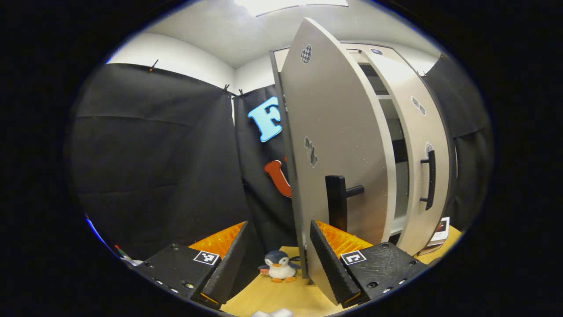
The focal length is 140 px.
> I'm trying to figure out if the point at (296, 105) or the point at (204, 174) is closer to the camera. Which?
the point at (296, 105)
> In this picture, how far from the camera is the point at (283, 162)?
97.0cm
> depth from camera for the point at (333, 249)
7.8cm
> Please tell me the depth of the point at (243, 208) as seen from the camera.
94.1cm
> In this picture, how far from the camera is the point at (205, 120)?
76.5cm
